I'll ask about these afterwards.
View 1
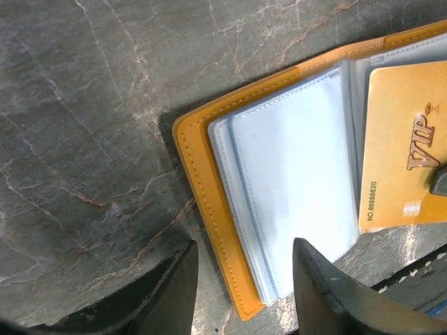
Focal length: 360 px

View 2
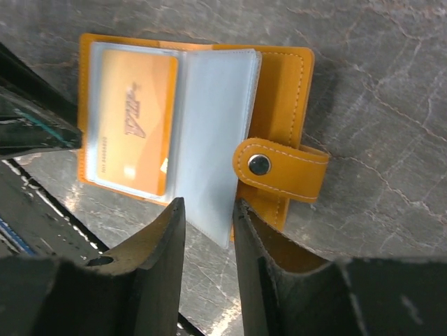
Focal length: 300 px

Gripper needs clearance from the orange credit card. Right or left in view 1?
left
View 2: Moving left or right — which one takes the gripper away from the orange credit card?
right
